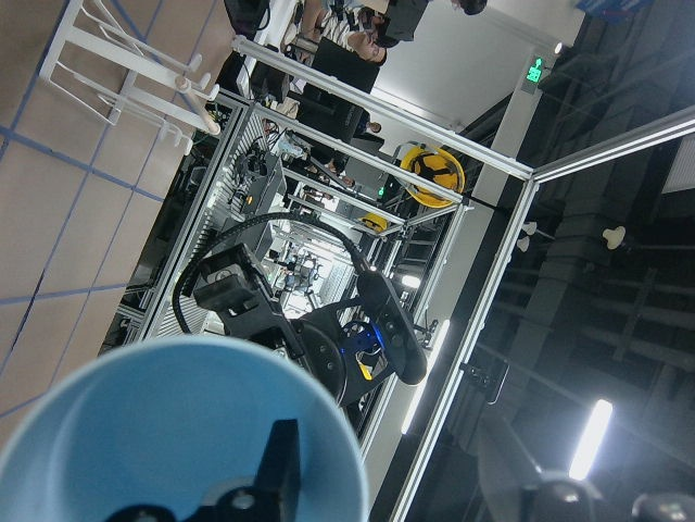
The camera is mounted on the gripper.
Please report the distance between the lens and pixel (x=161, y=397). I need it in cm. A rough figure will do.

17 centimeters

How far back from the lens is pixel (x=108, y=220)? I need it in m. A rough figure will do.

1.04 meters

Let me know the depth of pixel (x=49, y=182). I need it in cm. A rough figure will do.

77 centimeters

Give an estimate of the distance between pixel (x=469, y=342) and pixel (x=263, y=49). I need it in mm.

980 millimeters

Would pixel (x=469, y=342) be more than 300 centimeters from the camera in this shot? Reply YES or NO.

NO

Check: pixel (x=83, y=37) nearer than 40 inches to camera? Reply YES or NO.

YES

